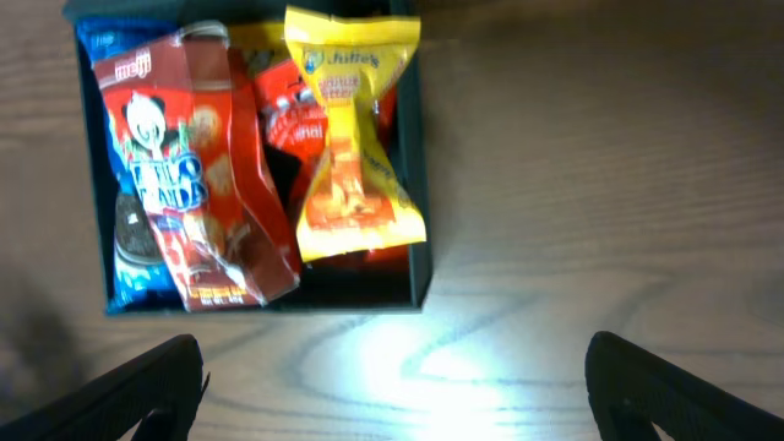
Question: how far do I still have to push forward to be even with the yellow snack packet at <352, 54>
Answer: about 12.5 centimetres

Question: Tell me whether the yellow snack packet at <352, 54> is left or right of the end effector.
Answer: left

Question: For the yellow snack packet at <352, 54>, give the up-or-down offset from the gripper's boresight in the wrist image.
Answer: 6.4 centimetres up

